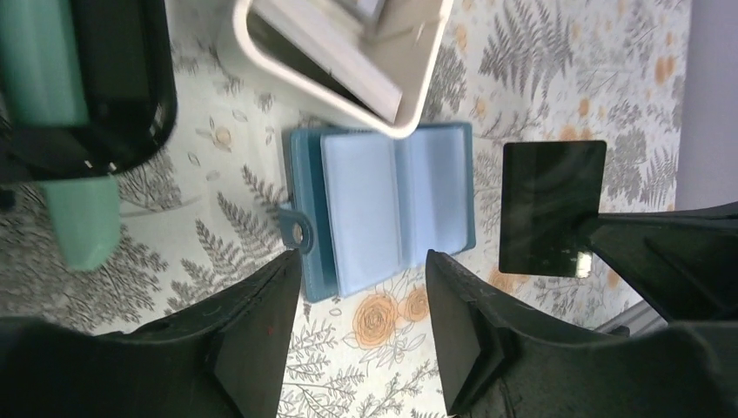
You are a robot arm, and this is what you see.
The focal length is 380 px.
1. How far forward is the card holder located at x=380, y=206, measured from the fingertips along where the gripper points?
0.078 metres
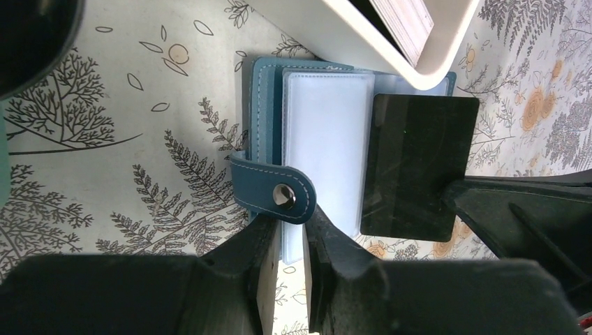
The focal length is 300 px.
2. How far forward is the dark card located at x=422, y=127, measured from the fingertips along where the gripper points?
0.039 metres
